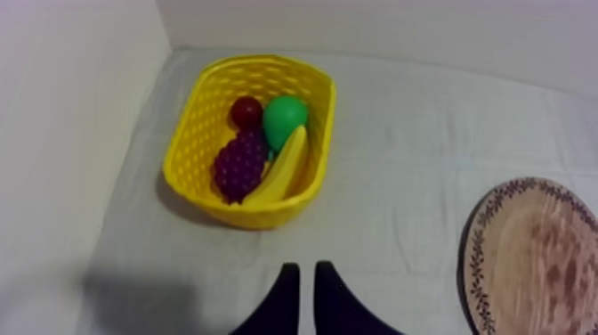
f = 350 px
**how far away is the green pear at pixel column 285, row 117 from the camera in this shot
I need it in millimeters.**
460 mm

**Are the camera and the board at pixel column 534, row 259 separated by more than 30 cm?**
Yes

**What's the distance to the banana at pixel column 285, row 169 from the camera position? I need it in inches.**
17.4 in

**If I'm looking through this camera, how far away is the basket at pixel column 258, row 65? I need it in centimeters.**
46.6 cm

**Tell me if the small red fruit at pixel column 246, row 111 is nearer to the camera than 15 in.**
No

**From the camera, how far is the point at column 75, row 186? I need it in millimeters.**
397 mm

